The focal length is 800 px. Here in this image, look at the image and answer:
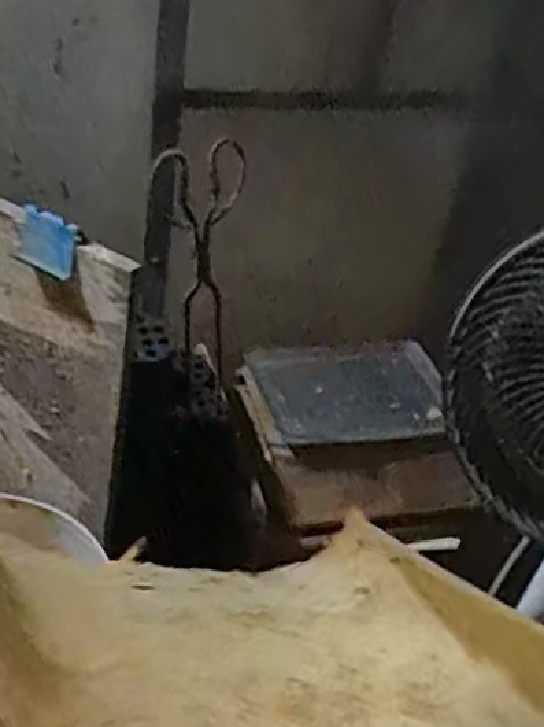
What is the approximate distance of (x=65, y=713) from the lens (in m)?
0.426

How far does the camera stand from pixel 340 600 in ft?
2.230

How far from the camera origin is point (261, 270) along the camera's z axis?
1.601 m

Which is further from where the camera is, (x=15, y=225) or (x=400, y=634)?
(x=15, y=225)

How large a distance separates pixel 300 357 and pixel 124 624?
0.790 meters

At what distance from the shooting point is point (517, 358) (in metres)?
0.698

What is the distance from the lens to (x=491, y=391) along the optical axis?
711 millimetres

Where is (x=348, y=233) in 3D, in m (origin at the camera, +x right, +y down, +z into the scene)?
(0.146, -0.245, 1.570)

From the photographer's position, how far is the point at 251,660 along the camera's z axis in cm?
61.1

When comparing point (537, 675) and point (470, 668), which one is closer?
point (537, 675)

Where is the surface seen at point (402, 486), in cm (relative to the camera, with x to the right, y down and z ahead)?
(19.7, 18.7, 121.5)

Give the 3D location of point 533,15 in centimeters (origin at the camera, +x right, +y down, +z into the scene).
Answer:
(41.6, -55.1, 134.8)

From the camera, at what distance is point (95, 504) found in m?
0.999

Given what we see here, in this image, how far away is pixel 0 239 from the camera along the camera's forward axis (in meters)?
0.859

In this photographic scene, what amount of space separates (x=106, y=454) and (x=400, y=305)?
99.8 centimetres

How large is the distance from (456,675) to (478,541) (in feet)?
2.381

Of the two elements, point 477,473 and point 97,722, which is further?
point 477,473

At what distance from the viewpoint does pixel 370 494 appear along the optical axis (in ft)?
4.003

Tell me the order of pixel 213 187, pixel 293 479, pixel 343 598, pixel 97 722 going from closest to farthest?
pixel 97 722, pixel 343 598, pixel 213 187, pixel 293 479

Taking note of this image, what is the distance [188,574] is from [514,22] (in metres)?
1.056

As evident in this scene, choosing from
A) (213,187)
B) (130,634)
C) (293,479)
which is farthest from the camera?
(293,479)

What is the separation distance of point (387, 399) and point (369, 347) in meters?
0.116

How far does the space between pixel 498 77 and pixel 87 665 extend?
1.217 metres
